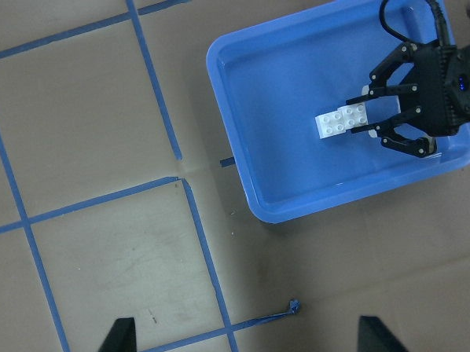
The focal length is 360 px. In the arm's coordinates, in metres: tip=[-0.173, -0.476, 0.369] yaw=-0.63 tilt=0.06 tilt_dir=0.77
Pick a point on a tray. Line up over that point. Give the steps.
Tray: pixel (321, 203)
Spot straight below the gripper: (226, 216)
Offset right in the image ≈ 0.131 m
Offset up in the image ≈ 0.020 m
Image right, in the arm's axes = (cos(yaw), sin(yaw)) = (cos(-0.63), sin(-0.63)) = (0.808, -0.589)
Image up, in the arm's axes = (-sin(yaw), cos(yaw)) = (0.589, 0.808)
Move = offset right × image right + offset up × image up = 0.131 × (0.808, -0.589) + 0.020 × (0.589, 0.808) = (0.118, -0.061) m
Target = tip + move = (-0.173, -0.476) + (0.118, -0.061) = (-0.055, -0.537) m
Distance to move = √(0.118² + (-0.061)²) = 0.133 m
Lined up to begin with (within 0.02 m)? 0.133 ≥ 0.02, so no
